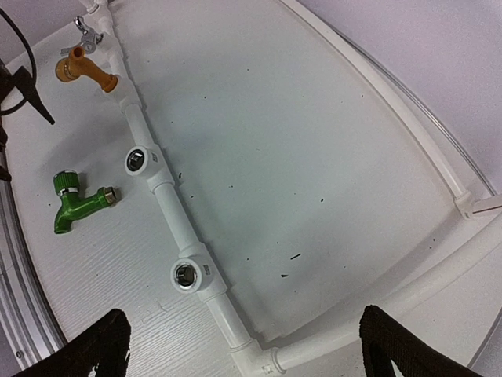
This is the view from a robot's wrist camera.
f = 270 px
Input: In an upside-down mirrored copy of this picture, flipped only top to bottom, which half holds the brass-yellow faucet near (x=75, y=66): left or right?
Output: left
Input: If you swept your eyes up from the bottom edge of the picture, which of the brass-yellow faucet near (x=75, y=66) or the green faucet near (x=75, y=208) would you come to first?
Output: the green faucet
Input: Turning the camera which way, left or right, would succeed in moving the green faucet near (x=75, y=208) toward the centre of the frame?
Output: left
